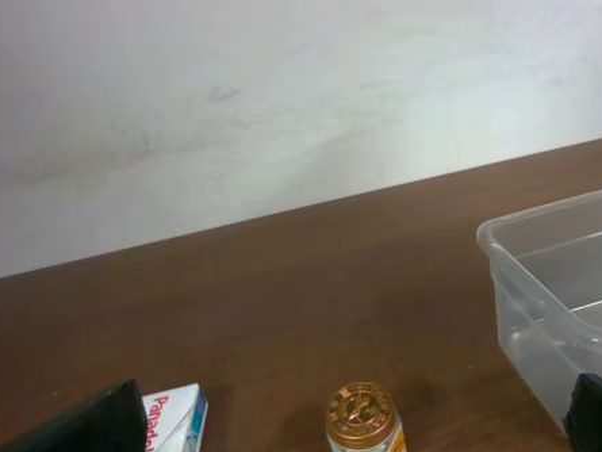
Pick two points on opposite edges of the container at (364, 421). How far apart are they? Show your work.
Physical span ≈ 3.9 cm
Edges: (330, 442), (400, 428)
Span in pixels = sqrt((400 - 330)^2 + (442 - 428)^2) = 71 px
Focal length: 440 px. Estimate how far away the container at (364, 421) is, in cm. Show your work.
Depth = focal length * physical span / span in pixels = 440 * 3.9 / 71 = 24.2 cm
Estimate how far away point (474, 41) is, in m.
0.574
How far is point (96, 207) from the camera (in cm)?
58.1
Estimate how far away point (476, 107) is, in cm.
61.4
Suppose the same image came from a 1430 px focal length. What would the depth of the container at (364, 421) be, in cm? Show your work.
Depth = focal length * physical span / span in pixels = 1430 * 3.9 / 71 = 78.5 cm
